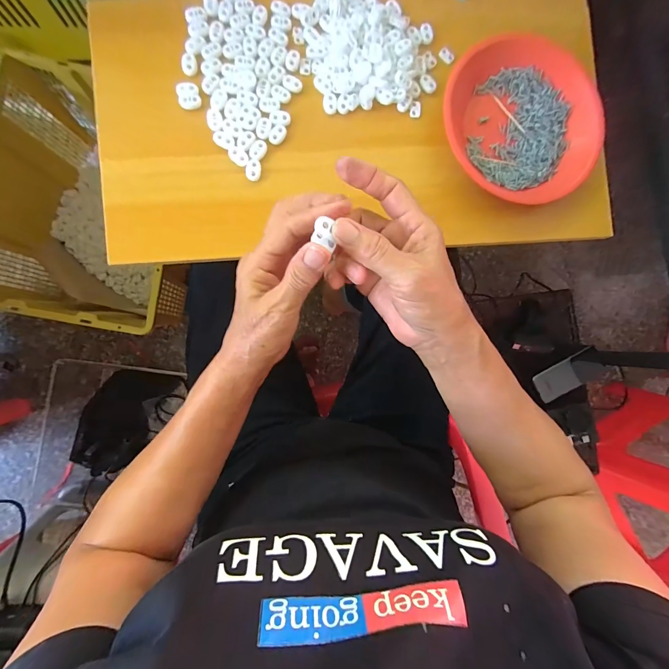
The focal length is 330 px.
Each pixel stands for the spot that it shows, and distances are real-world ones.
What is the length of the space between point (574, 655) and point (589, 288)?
1.157 m

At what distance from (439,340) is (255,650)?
0.684 ft

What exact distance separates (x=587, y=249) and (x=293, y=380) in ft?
3.328

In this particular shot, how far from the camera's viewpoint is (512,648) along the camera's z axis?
162 millimetres

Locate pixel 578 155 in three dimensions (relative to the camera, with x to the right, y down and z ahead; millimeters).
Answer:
(294, -215, 395)

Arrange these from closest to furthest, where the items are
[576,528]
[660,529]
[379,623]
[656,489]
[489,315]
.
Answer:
[379,623] < [576,528] < [489,315] < [656,489] < [660,529]

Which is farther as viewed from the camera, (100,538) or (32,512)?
(32,512)

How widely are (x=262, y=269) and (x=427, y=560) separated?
21.9 cm

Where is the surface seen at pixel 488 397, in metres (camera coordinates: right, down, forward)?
(0.129, 0.053, 0.274)

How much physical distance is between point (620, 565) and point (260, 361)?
305mm

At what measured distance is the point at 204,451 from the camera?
0.285 meters

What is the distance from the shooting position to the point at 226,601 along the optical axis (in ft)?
0.573

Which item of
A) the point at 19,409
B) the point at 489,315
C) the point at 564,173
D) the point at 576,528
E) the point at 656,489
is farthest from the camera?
the point at 19,409

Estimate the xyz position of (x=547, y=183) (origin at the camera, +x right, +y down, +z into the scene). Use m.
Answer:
(0.255, -0.182, 0.393)

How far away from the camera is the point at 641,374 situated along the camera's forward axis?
3.335 feet

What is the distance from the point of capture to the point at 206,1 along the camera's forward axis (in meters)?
0.353

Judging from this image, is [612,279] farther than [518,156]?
Yes

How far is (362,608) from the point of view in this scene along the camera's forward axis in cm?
17.9

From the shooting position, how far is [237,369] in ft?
0.871

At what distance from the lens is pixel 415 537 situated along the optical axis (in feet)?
0.712

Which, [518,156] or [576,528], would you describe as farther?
[518,156]

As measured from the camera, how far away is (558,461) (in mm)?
295

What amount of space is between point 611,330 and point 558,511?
37.67 inches
